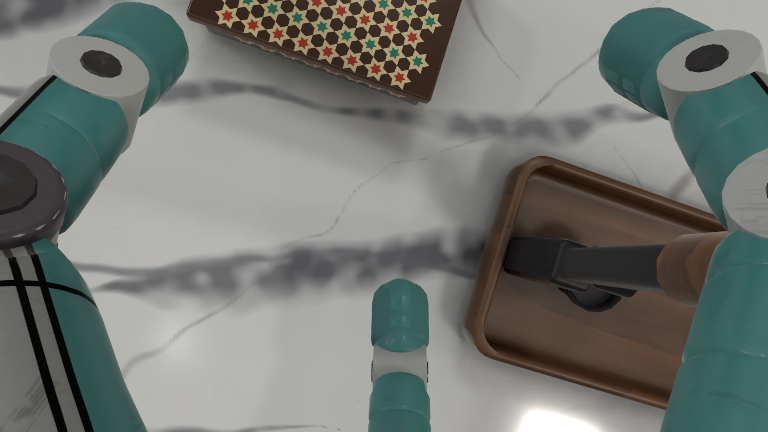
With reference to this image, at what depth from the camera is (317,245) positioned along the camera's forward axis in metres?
0.40

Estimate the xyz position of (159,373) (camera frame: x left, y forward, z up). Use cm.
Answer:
(15.7, 38.5, -11.0)

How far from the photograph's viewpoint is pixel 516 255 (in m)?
0.39

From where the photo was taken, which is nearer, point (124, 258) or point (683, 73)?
point (683, 73)

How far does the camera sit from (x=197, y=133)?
1.286 ft

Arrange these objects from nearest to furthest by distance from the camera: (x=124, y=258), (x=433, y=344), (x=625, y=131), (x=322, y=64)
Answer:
(x=322, y=64) → (x=124, y=258) → (x=433, y=344) → (x=625, y=131)

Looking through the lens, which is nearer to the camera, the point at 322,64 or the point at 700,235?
the point at 700,235

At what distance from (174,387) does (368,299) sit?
0.15 m

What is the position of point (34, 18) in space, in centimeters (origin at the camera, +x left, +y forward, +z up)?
(23.9, 37.8, 13.5)

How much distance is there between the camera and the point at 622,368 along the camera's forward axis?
42.0cm

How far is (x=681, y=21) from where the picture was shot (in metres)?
0.09

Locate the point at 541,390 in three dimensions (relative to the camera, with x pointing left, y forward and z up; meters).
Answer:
(-0.121, 0.425, -0.134)

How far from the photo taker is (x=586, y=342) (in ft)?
1.37

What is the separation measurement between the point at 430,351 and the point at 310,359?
8.9 cm

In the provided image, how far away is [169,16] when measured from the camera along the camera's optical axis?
9.7cm

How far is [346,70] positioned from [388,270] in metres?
0.15

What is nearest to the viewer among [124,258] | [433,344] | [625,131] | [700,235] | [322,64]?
[700,235]

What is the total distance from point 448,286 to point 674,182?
0.20m

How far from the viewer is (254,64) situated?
39.9 cm

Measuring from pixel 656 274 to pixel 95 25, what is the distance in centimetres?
19.4

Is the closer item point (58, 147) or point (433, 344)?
point (58, 147)

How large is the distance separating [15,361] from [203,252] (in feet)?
1.16

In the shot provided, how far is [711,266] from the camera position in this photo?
0.207 ft
